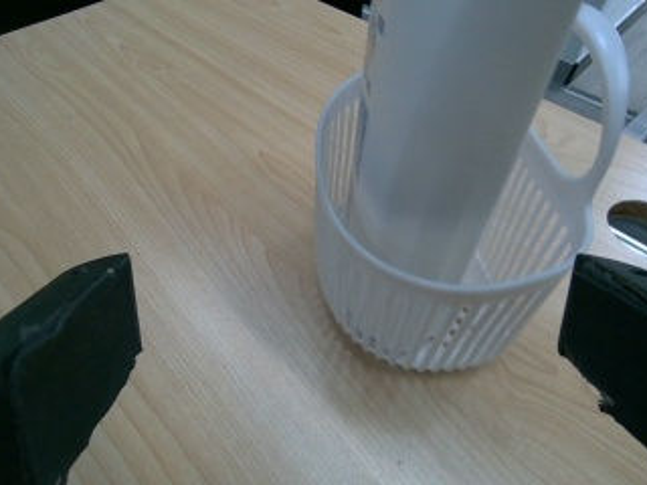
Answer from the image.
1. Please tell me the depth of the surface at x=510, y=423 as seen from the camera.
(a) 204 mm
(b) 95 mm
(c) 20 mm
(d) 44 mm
(a) 204 mm
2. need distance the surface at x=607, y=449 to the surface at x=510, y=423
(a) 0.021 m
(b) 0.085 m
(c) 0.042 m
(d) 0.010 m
(c) 0.042 m
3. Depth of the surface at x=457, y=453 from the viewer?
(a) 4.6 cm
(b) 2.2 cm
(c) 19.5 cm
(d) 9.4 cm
(c) 19.5 cm
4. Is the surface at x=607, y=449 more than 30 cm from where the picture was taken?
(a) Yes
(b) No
(b) No
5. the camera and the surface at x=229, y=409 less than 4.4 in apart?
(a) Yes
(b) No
(b) No
